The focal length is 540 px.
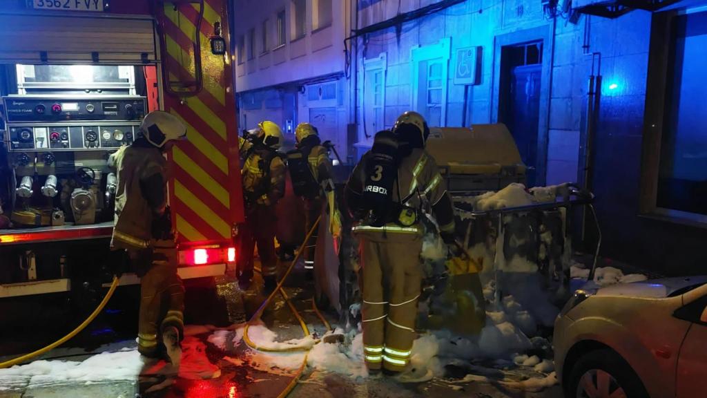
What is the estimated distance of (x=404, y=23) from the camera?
1180 cm

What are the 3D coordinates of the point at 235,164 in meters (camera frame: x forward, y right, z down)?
(4.60, -1.00, -0.30)

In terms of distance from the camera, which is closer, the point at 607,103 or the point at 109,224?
the point at 109,224

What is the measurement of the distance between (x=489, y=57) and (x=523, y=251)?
5166 mm

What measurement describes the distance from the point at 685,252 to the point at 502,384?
3.55 meters

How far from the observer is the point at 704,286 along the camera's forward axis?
265 centimetres

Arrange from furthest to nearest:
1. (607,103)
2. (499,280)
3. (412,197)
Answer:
(607,103) → (499,280) → (412,197)

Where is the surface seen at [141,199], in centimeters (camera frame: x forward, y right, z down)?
(405, -158, 0)

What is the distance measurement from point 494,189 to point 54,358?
4560 millimetres

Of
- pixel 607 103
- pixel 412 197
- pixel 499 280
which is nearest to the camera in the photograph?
pixel 412 197

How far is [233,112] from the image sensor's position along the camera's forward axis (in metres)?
4.58

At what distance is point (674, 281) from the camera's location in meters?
3.27

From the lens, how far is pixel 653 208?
6656 mm

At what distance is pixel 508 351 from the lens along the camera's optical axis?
432 centimetres

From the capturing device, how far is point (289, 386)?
3.75m

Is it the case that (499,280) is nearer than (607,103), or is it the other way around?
(499,280)

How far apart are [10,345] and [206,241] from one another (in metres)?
1.83

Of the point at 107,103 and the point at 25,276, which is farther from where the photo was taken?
the point at 107,103

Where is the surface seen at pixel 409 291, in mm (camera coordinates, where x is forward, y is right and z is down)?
(3996, 414, 677)

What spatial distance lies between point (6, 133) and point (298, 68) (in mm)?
14397

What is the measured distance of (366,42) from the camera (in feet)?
45.2

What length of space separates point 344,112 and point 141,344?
11.8 meters

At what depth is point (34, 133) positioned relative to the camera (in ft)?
16.2
